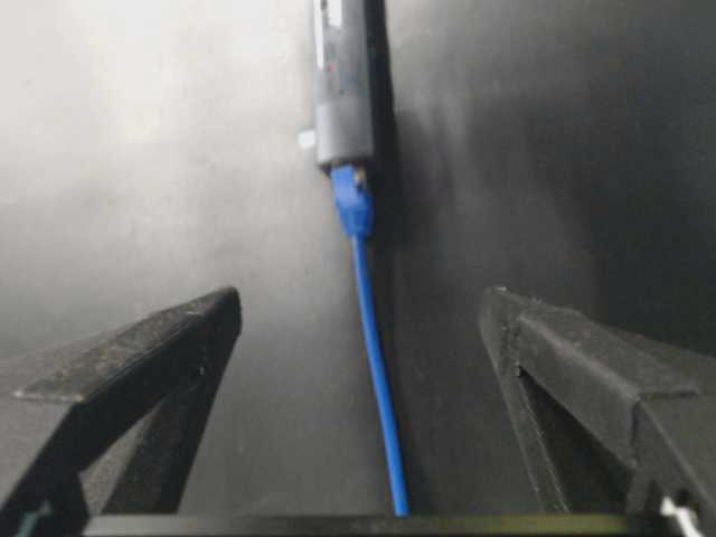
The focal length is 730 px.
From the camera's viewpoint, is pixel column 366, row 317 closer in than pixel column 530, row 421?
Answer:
No.
